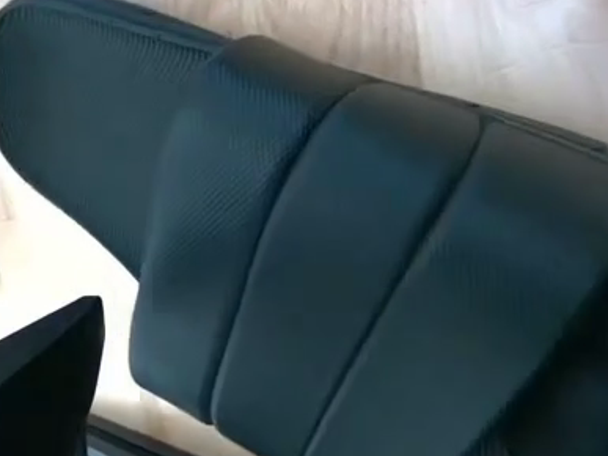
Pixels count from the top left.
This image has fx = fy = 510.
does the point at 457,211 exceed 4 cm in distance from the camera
yes

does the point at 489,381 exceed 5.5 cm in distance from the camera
yes

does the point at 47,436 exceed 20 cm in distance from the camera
no

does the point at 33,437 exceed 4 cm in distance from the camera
yes

